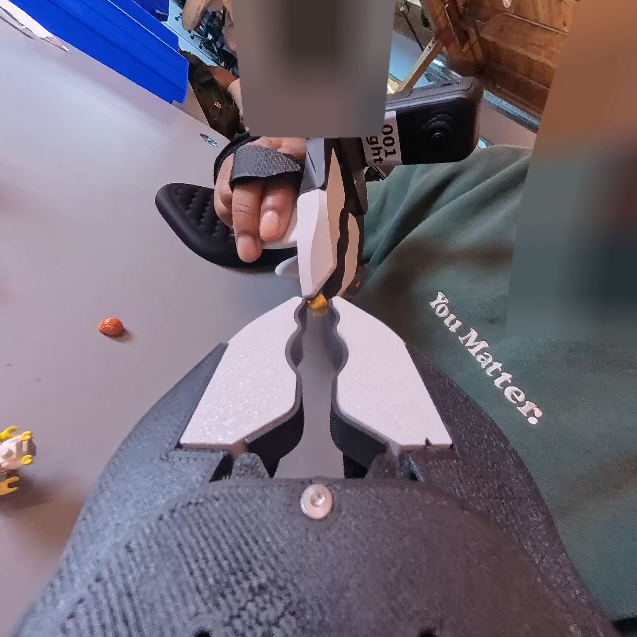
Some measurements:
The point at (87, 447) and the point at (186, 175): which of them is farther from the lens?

the point at (186, 175)

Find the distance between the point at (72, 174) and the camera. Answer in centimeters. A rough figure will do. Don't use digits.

twenty-four centimetres

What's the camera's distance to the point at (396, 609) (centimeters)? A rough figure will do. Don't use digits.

four centimetres

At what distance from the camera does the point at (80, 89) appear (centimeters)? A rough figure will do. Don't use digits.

thirty-four centimetres

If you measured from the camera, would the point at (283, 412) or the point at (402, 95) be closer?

the point at (283, 412)

